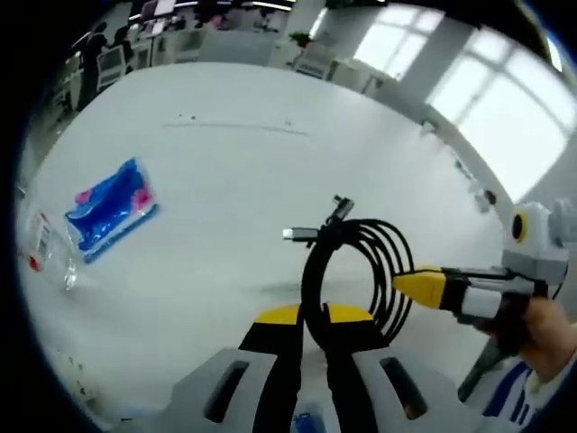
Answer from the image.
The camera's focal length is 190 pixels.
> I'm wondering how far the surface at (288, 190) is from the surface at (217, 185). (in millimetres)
around 96 mm
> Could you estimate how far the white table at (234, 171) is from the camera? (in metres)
around 0.247 m
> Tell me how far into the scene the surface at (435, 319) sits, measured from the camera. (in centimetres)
around 22.7 cm
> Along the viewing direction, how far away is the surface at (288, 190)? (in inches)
around 10.3 in
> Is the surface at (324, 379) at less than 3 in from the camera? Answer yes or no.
no
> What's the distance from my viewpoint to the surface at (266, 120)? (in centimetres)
around 34.9 cm
